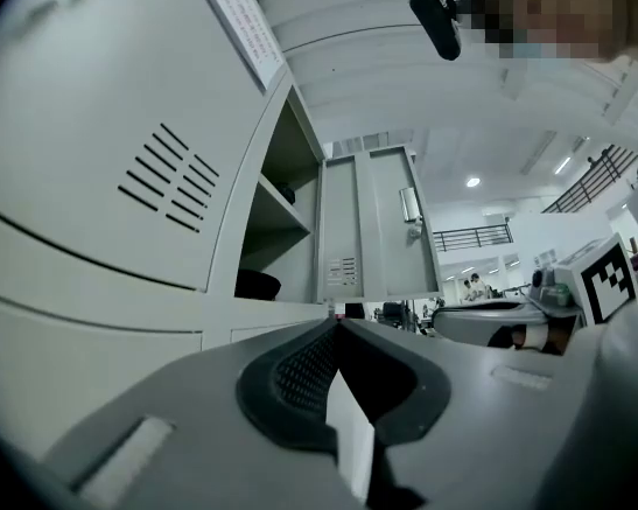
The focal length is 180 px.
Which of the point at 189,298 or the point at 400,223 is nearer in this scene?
the point at 189,298

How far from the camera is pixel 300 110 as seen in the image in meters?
0.331

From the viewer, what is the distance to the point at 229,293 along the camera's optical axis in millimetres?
147

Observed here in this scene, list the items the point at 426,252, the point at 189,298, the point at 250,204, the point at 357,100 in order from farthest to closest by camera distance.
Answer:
the point at 357,100
the point at 426,252
the point at 250,204
the point at 189,298

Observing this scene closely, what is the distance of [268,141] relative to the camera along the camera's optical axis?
0.207 meters

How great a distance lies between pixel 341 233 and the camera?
40.3 cm

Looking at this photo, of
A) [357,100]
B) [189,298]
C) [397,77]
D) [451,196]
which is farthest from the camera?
[451,196]

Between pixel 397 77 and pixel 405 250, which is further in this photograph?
pixel 397 77

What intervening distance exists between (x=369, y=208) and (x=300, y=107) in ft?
0.954

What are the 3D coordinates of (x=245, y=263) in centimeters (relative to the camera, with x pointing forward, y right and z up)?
(52.6, -22.6, -2.7)

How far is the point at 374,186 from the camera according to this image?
40.7 cm

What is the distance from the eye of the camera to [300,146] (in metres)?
0.432

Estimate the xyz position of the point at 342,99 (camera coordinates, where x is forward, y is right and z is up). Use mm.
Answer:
(1030, 158, 1173)

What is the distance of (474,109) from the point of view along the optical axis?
2.375 feet

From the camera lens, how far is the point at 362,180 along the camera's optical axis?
0.419m

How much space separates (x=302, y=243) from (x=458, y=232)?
6.663m

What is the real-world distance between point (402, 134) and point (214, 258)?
4.489 meters

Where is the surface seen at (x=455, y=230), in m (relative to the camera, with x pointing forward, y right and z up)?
(4.936, 4.620, 0.747)

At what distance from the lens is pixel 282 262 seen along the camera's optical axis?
477mm

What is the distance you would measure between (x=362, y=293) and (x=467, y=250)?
663.1 centimetres

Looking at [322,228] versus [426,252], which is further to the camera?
[322,228]

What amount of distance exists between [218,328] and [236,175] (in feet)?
0.462

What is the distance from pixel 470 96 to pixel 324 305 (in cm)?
161.2
